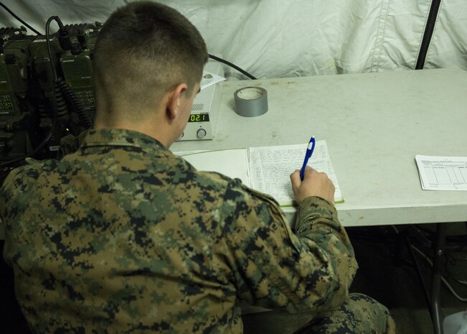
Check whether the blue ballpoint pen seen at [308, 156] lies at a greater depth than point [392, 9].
No.
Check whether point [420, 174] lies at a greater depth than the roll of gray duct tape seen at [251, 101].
No.
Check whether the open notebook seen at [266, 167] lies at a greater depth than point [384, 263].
No.
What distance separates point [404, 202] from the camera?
144.1 centimetres.
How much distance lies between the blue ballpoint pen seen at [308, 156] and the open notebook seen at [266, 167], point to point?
11.5 centimetres.
